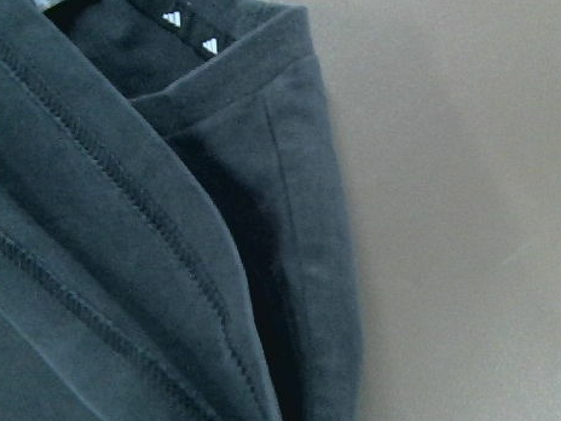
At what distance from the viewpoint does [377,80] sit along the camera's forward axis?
19.8 cm

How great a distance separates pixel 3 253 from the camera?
174mm

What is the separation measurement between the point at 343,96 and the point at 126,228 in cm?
8.7

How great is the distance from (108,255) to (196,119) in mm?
55

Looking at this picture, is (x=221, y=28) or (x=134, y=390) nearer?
(x=134, y=390)

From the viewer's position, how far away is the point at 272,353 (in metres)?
0.177

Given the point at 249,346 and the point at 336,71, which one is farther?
the point at 336,71

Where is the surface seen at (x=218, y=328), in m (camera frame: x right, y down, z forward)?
(-0.019, 0.036, 0.167)

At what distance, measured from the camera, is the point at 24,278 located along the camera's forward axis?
174mm

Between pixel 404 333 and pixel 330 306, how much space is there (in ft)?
0.114

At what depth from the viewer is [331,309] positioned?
0.178m

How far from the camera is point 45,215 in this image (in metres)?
0.175

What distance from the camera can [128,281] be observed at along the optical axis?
17.3 cm

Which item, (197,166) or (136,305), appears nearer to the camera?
(136,305)

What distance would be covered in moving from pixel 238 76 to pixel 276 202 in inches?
1.73

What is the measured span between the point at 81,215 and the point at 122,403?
60 mm

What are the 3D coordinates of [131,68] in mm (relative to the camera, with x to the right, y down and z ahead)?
(-53, -50, 198)

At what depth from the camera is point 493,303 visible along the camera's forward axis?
7.73 inches

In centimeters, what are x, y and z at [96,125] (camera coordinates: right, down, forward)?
(-6.0, -2.8, 18.0)

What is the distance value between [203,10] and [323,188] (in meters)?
0.075

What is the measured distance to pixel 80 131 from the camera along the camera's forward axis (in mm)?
179
